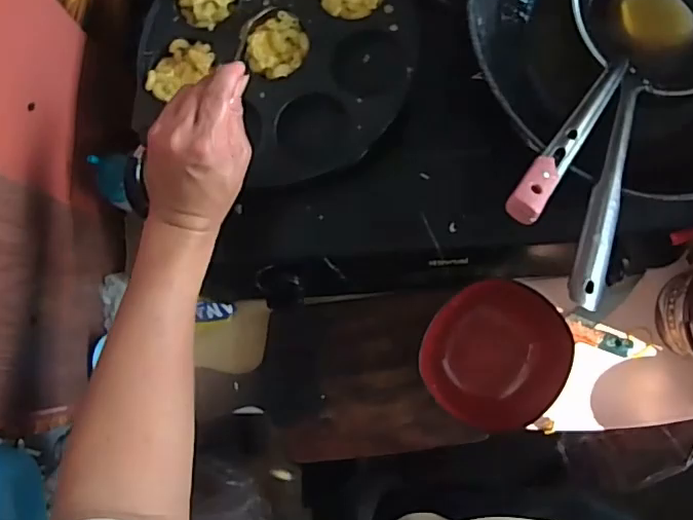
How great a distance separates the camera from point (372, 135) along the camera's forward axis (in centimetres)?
56.9

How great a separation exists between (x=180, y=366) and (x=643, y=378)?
0.519 meters

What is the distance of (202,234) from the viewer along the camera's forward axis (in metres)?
0.479

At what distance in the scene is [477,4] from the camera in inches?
20.27

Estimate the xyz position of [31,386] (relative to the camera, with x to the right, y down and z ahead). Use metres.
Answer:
(-0.299, 0.118, 0.532)

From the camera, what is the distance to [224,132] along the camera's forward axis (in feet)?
1.489

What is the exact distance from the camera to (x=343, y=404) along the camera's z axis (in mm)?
693

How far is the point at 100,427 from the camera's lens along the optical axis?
1.340ft

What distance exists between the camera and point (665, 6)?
0.549m

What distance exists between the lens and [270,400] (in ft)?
2.318

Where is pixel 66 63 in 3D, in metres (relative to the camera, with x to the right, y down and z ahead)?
(-0.291, -0.189, 0.574)

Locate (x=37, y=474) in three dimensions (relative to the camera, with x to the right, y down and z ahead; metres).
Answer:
(-0.292, 0.195, 0.510)

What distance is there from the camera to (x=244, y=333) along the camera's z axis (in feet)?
2.289

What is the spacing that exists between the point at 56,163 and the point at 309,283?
29.0 centimetres
